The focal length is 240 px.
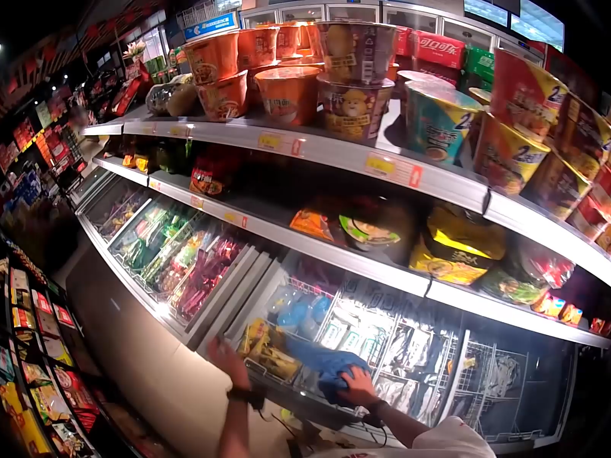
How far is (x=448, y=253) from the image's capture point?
438mm

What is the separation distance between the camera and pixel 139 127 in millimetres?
620

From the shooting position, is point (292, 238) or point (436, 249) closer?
point (436, 249)

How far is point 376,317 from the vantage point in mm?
995

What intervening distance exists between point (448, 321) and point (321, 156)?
0.972 meters

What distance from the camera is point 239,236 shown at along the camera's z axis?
3.973 ft

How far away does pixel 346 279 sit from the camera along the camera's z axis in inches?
42.78

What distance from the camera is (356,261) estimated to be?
1.939 feet

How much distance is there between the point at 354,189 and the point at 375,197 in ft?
0.234

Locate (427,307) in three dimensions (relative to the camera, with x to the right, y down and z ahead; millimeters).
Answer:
(561, 362, 937)

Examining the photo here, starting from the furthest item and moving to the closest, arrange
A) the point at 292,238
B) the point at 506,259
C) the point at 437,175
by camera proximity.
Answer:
the point at 292,238 → the point at 506,259 → the point at 437,175

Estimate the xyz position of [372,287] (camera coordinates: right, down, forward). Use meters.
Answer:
(0.331, 0.291, 1.111)

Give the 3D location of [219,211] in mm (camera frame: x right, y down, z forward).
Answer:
(-278, -57, 727)

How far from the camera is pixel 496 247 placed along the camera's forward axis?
1.337 ft

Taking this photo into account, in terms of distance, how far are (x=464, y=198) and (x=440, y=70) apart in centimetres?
68.1

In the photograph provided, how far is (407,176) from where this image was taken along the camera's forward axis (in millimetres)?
353

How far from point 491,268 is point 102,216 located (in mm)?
2553

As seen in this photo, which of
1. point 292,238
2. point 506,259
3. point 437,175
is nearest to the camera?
point 437,175

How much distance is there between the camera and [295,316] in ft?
3.441

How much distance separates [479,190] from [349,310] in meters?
0.828

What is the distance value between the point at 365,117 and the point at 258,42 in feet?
1.161
